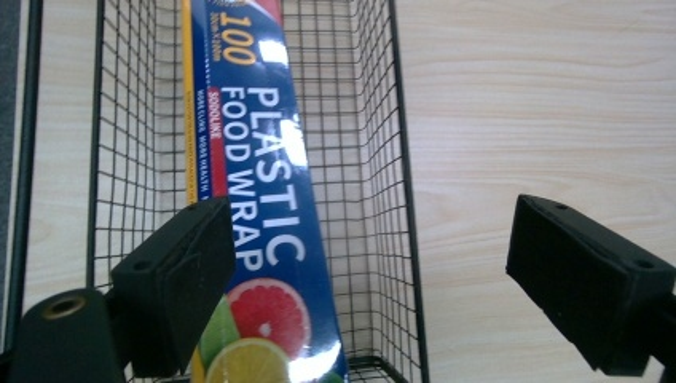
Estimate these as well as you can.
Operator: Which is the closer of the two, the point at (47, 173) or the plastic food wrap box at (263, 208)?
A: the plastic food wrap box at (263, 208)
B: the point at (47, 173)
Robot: A
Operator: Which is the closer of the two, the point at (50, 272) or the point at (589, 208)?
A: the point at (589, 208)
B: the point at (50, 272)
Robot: B
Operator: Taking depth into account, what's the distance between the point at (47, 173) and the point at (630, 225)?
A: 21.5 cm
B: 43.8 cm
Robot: B
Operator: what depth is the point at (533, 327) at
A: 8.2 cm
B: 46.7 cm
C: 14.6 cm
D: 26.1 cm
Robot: D
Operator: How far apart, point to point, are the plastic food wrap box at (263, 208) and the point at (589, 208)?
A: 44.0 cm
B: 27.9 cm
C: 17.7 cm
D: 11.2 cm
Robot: B
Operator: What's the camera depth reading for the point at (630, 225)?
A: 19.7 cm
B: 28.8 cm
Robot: B
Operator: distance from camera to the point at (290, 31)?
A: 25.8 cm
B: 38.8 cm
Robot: A
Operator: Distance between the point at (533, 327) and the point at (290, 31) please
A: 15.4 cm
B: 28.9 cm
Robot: B
